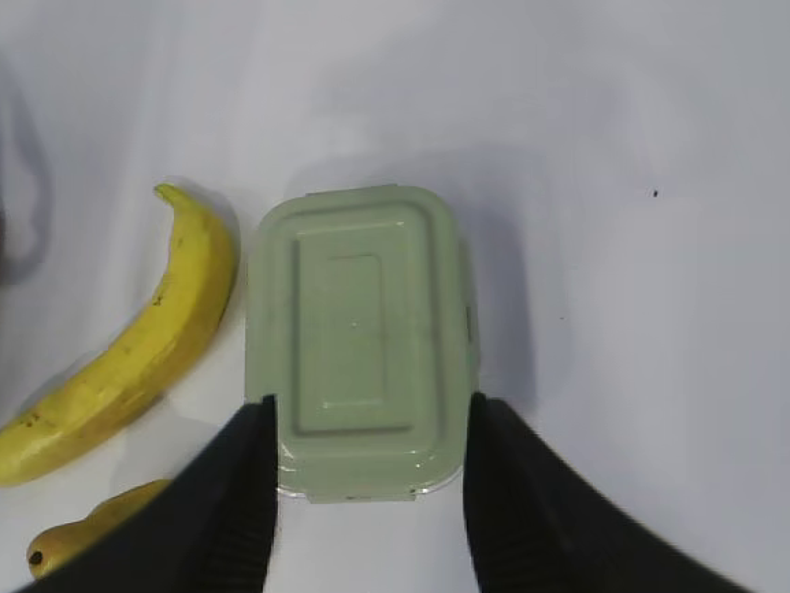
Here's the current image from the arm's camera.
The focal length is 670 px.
How far am I from the banana at (125, 370), measured at the fingertips? Tell me briefly. -> Around 0.258 m, I'd say.
how far do the fingers have to go forward to get to the lunch box at (355, 337)
Tell me briefly. -> The lunch box at (355, 337): 0.171 m.
Follow the gripper's pointing line: does it get within 0.03 m of the lunch box at (355, 337)? True or false? -> False.
